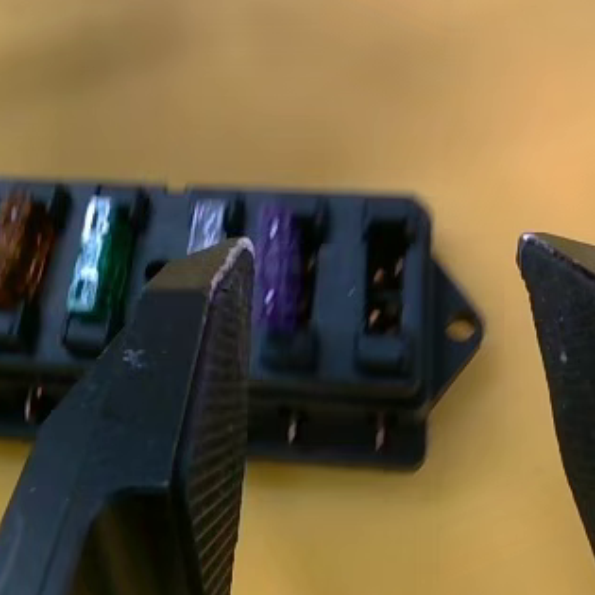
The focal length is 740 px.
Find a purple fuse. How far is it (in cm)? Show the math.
Position in the image: (278, 250)
Edge pixels: (278, 206), (278, 331)
Apparent size = 331 − 206 = 125 px
True size ≈ 2.2 cm
Depth = focal length × true size / apparent size = 740 × 2.2 / 125 = 13.0 cm
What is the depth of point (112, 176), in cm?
16.1
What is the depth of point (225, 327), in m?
0.079
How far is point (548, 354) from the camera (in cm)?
9.5
